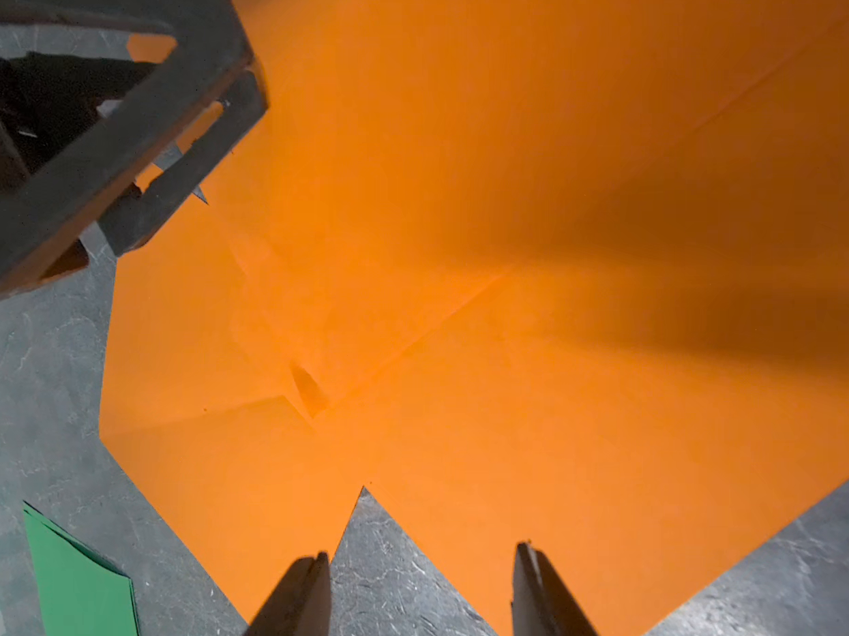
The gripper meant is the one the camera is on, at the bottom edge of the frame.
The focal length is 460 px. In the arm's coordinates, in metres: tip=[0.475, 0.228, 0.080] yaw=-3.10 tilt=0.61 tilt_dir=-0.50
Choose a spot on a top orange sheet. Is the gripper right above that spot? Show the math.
Top orange sheet: at (635, 218)
Going straight down, the gripper lands at: (520, 469)
Offset right in the image: about 0.029 m
Offset up in the image: about 0.075 m
Image right, in the arm's axes = (cos(yaw), sin(yaw)) = (cos(-3.10), sin(-3.10)) = (-0.999, -0.042)
Image up, in the arm's axes = (-sin(yaw), cos(yaw)) = (0.042, -0.999)
Move = offset right * image right + offset up * image up = 0.029 * (-0.999, -0.042) + 0.075 * (0.042, -0.999) = (-0.026, -0.076) m
New position = tip + move = (0.475, 0.228) + (-0.026, -0.076) = (0.449, 0.152) m
Length of the move = sqrt((-0.026)^2 + (-0.076)^2) = 0.080 m
Lined up (within 0.02 m)? 0.080 >= 0.02, so no
